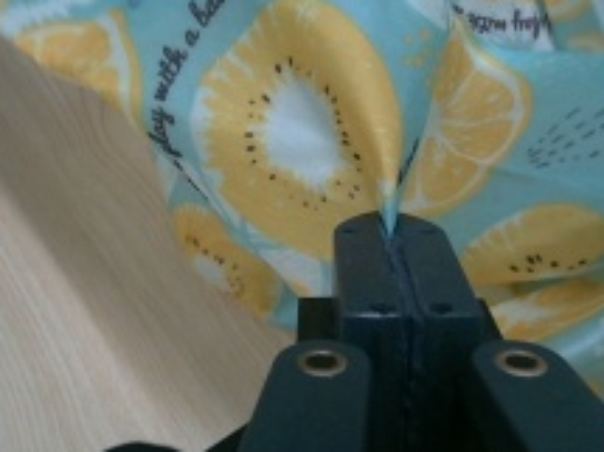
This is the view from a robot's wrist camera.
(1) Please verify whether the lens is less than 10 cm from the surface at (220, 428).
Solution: No.
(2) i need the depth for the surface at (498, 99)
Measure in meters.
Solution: Roughly 0.153 m.
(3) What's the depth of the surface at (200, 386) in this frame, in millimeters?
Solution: Roughly 191 mm.
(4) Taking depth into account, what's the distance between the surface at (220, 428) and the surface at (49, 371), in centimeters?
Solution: Roughly 5.8 cm.
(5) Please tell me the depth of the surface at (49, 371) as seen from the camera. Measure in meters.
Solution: Roughly 0.195 m.
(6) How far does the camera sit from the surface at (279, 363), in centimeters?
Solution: Roughly 7.2 cm.
